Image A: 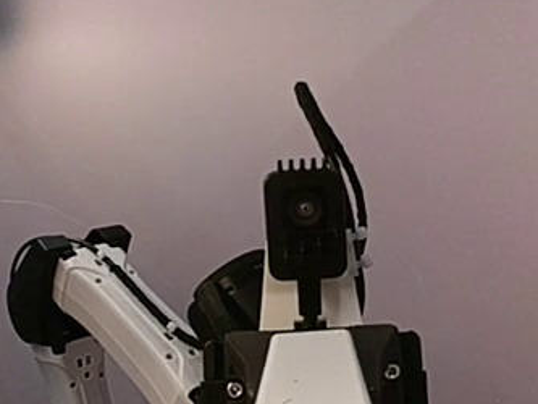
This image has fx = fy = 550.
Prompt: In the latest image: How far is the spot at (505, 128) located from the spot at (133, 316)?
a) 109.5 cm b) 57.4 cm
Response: b

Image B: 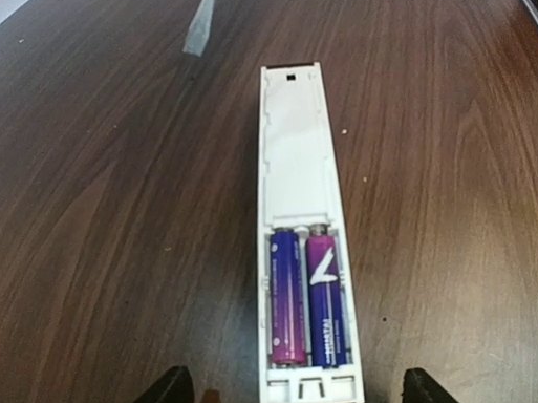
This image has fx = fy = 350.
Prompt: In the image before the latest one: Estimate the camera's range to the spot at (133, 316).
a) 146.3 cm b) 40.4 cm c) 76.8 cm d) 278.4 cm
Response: b

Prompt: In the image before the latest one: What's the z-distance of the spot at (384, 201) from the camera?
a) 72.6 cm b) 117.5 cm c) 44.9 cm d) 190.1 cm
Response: a

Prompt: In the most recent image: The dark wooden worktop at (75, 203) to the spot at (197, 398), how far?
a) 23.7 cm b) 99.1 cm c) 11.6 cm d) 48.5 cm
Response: c

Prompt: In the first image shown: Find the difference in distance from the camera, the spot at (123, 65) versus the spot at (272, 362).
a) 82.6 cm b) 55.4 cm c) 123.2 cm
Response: b

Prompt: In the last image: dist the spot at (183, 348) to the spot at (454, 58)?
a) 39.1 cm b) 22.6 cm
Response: b

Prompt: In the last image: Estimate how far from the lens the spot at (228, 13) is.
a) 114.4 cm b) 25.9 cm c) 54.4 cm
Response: b

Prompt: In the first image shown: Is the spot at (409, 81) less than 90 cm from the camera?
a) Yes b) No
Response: a

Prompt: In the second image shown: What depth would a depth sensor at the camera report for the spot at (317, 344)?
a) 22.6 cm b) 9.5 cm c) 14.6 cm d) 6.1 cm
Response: b

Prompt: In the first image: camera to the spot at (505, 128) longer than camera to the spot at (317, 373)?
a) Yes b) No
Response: a

